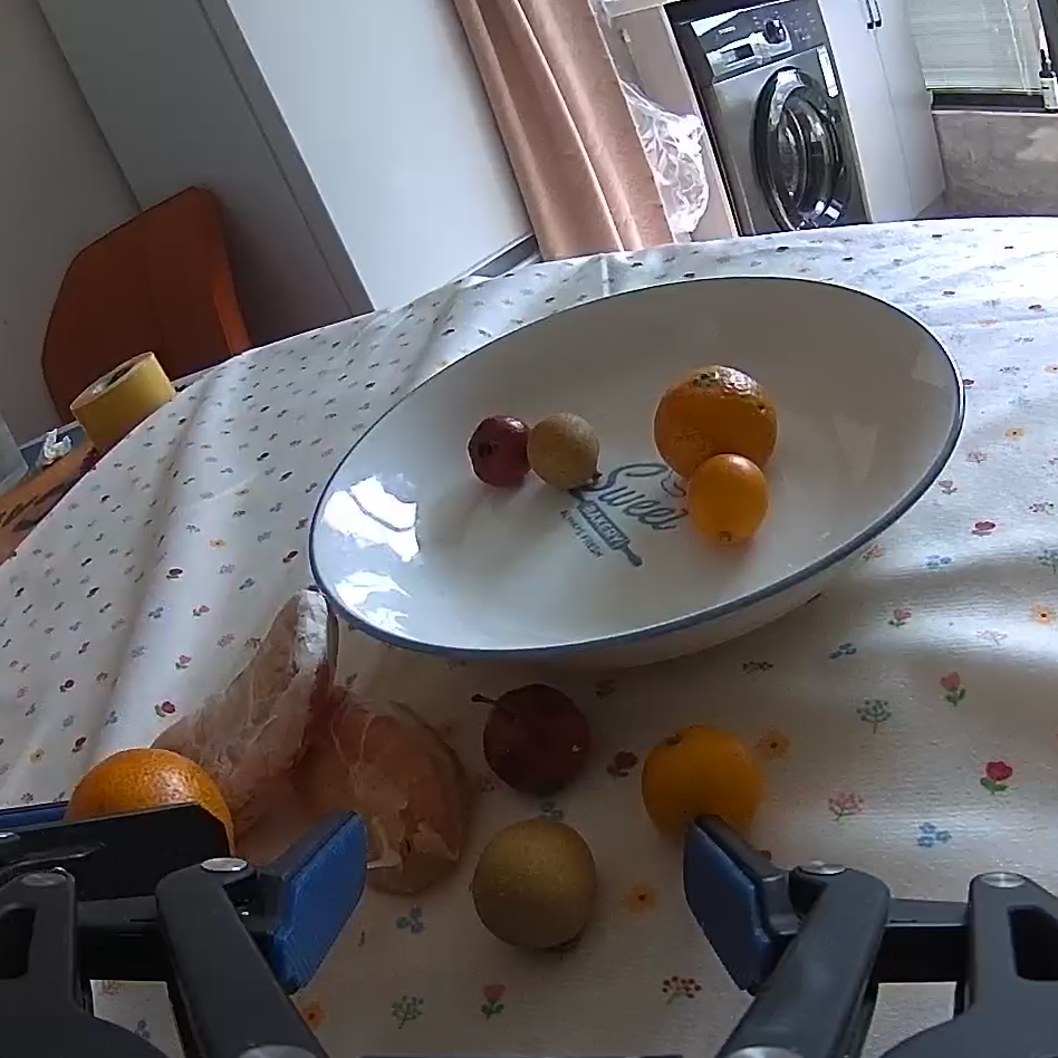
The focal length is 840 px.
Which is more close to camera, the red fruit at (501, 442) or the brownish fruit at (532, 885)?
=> The brownish fruit.
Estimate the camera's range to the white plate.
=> 28.1 cm.
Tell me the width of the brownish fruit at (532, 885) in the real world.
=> 2.6 cm.
